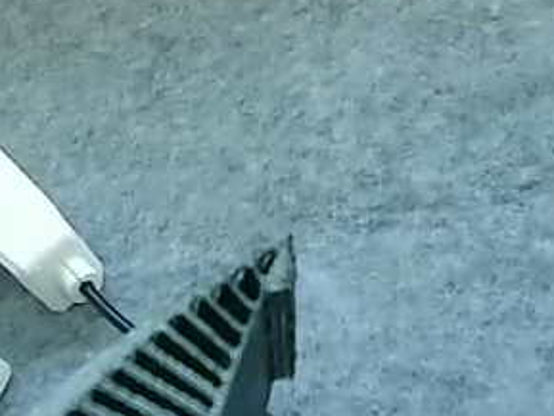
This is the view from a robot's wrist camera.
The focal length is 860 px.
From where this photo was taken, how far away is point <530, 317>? 8.0in.
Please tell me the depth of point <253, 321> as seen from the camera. 4.4in.
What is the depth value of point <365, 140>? 9.7in.
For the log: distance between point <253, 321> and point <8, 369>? 5.9in.
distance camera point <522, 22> 9.8in.
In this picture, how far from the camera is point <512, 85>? 9.4in.
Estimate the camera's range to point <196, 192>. 10.1in.
